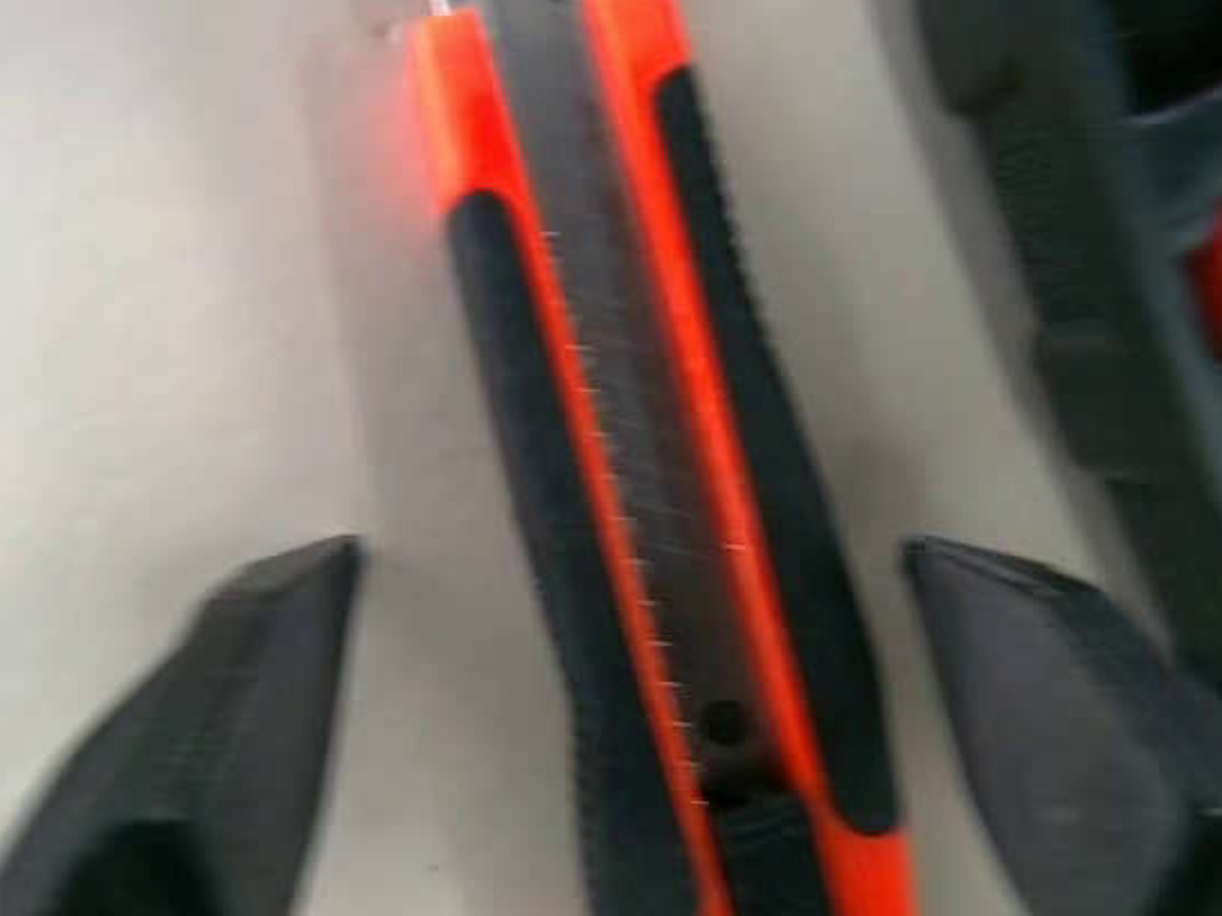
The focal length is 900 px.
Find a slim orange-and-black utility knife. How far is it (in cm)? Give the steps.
Position in the image: (748, 863)
Edges: (526, 534), (814, 473)
Span in the image = sqrt((814 - 526)**2 + (534 - 473)**2) = 294 px
Actual span ~ 3.3 cm
Depth = focal length * actual span / span in the image = 900 * 3.3 / 294 = 10.1 cm
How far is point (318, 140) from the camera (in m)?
0.105
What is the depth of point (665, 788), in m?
0.096
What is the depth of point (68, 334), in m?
0.102
